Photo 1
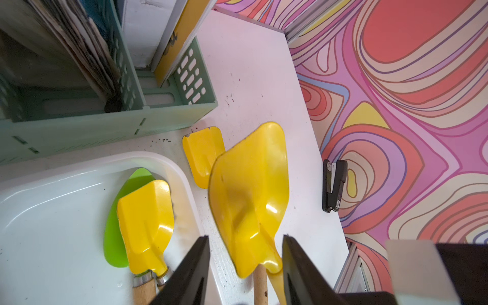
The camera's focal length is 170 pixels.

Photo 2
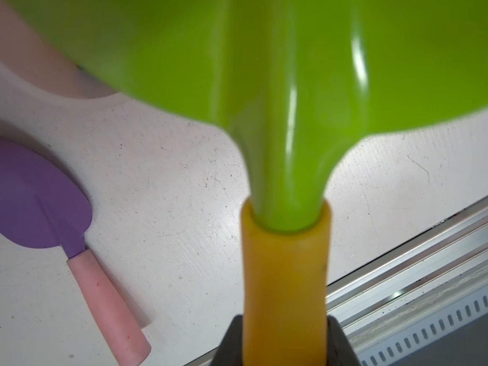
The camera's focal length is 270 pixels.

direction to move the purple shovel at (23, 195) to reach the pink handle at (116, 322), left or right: right
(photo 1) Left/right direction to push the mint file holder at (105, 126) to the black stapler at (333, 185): right.
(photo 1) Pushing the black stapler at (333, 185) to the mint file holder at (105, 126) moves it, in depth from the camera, closer
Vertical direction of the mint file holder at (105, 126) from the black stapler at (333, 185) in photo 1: up
